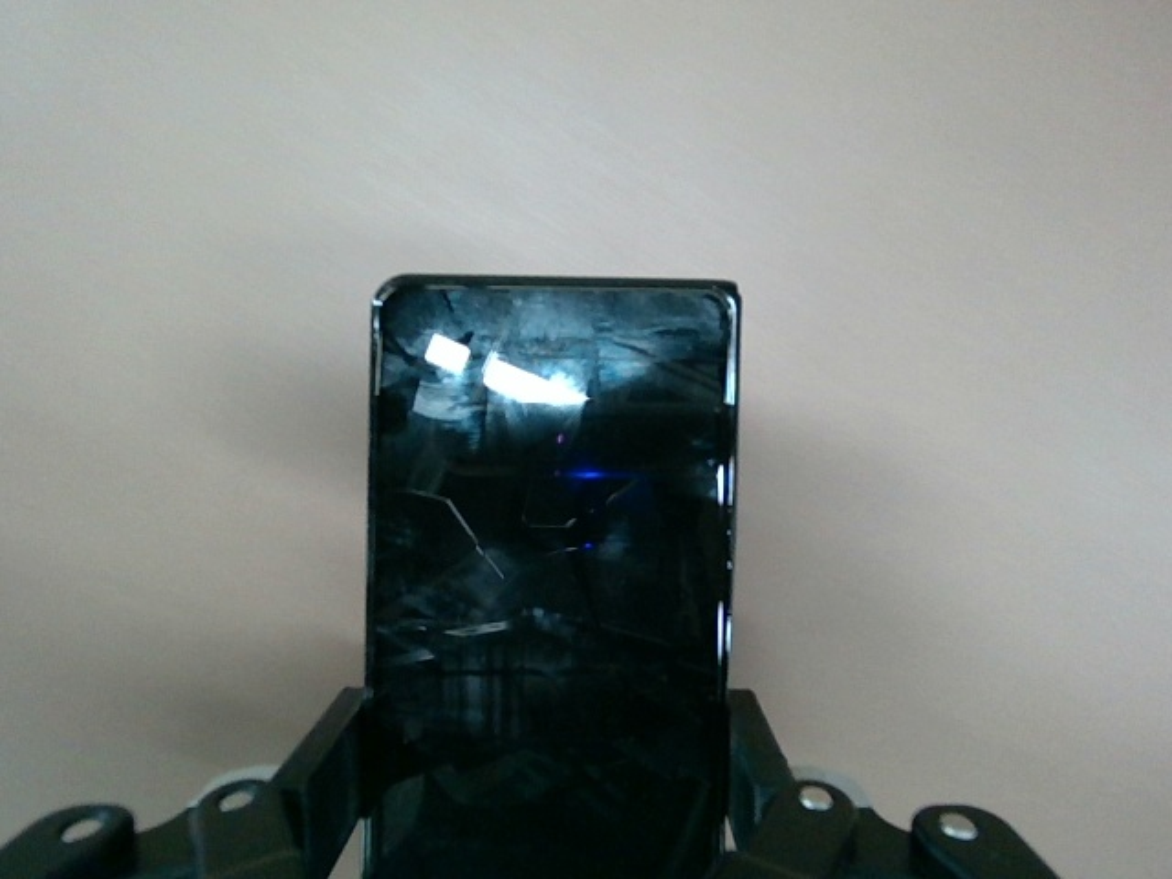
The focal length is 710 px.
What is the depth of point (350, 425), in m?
0.198
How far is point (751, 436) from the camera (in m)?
0.200
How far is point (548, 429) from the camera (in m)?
0.134
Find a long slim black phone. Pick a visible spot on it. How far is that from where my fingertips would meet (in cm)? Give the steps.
Where the fingertips would meet: pixel (547, 715), depth ≈ 16.4 cm
Long slim black phone: pixel (555, 412), depth ≈ 13.4 cm
Forward = object depth − fingertip depth = 13.4 − 16.4 = -3.0 cm
Right of the fingertips ≈ 0.4 cm
Down from the fingertips ≈ -6.9 cm
Straight-line distance = √(forward² + right² + down²) = √((-3.0)² + 0.4² + (-6.9)²) = 7.5 cm
